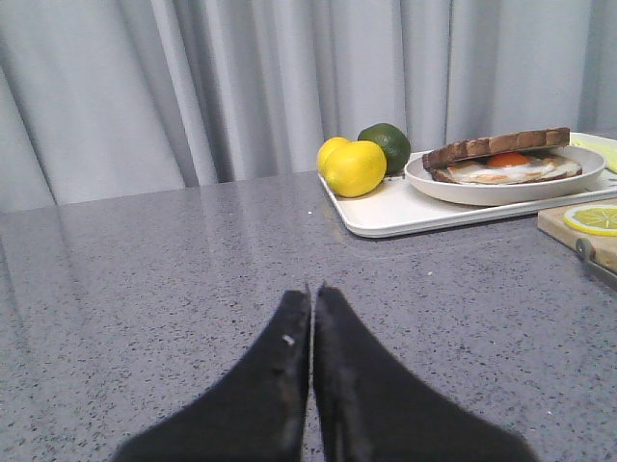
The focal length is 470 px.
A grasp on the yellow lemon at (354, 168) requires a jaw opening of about 3.0 inches.
